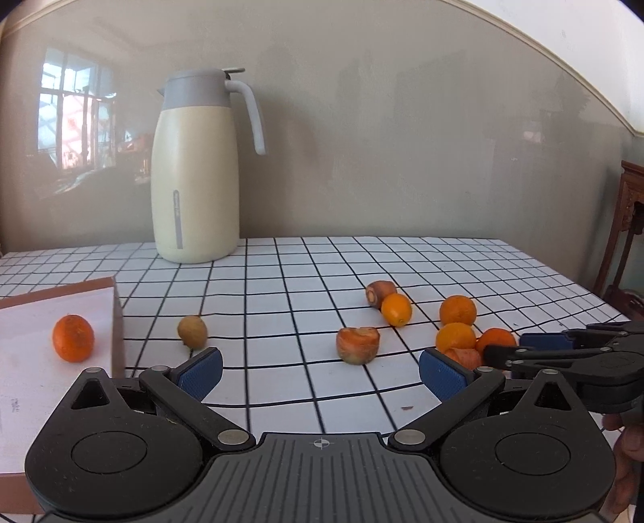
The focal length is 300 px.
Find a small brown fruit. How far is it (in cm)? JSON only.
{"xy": [356, 344], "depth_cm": 23.4}
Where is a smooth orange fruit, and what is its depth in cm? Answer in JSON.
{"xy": [72, 334], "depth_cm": 18.2}
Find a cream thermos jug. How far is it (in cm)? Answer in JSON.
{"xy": [195, 173], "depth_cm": 35.1}
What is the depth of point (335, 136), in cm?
50.2
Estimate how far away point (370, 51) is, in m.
0.441
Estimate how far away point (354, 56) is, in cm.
44.1
